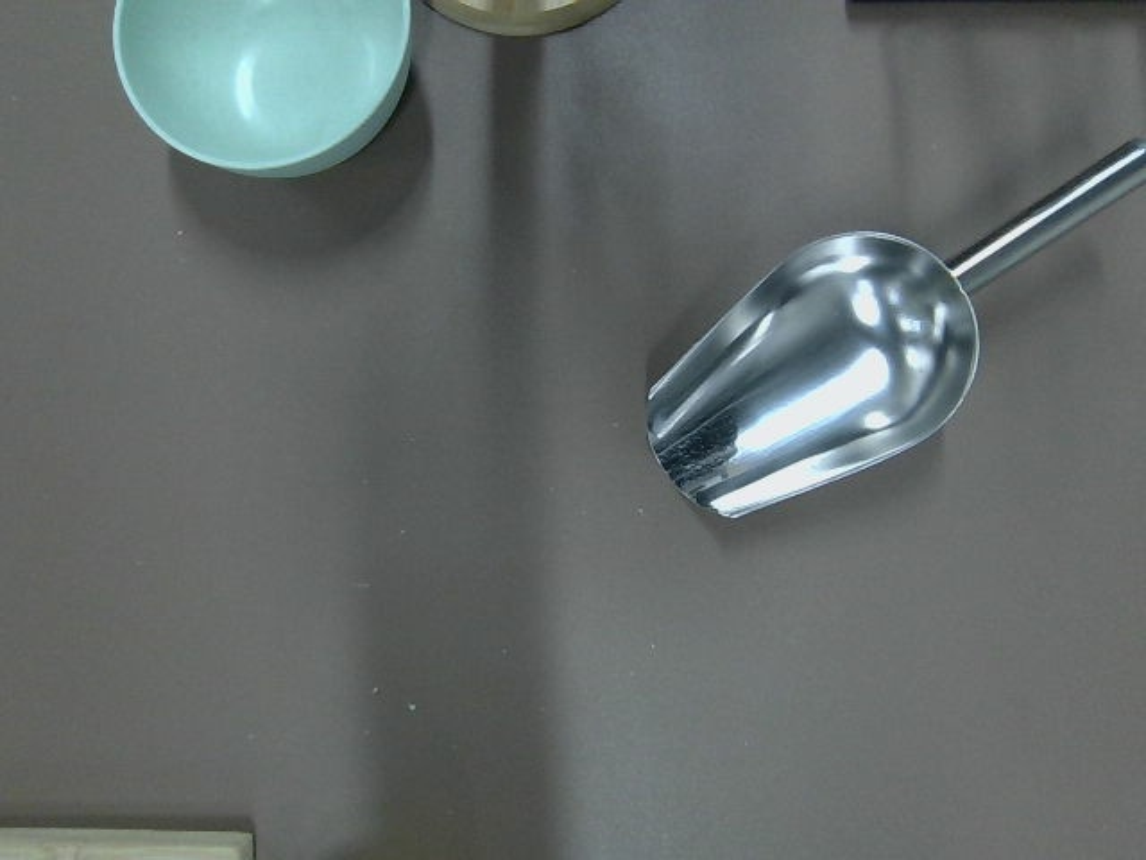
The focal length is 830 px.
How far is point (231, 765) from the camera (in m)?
0.398
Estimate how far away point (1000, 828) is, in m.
0.375
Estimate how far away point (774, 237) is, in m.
0.403
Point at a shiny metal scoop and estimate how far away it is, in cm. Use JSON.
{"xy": [813, 375], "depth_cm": 37.2}
